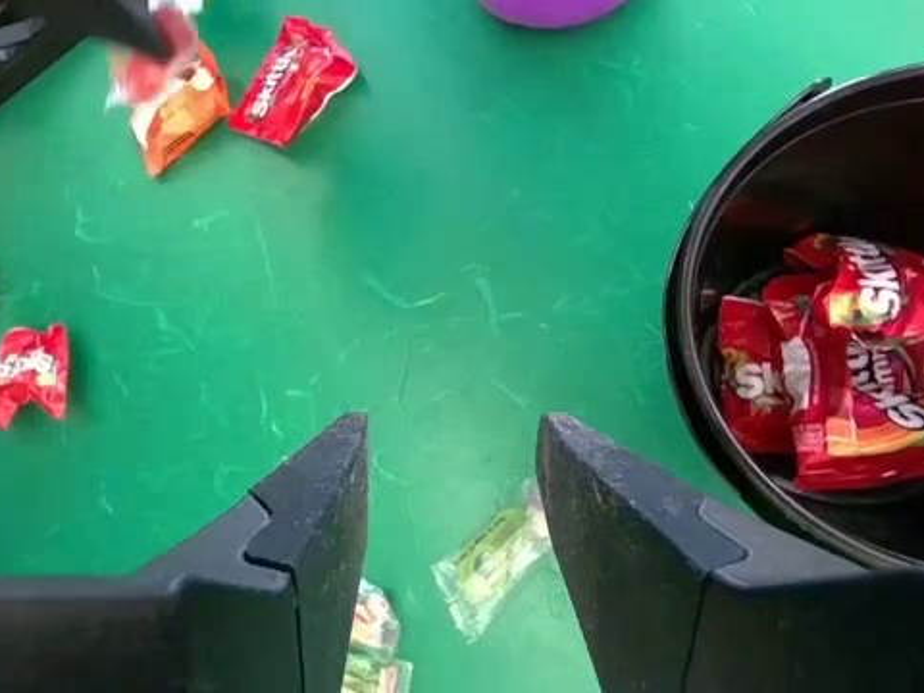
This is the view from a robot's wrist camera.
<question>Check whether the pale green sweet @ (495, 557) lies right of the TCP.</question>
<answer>yes</answer>
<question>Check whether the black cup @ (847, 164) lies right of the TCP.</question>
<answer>yes</answer>
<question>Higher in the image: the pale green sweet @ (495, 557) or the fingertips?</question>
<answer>In the image, the fingertips appear higher than the pale green sweet @ (495, 557).</answer>
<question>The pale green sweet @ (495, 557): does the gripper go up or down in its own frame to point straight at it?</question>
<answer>Move down.</answer>
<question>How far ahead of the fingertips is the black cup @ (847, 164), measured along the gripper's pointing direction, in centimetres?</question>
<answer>Roughly 13 centimetres.</answer>
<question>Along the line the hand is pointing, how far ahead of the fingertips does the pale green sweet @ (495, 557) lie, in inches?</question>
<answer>6 inches along the approach axis.</answer>
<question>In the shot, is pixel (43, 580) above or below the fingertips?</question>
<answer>In the shot, pixel (43, 580) is below the fingertips.</answer>
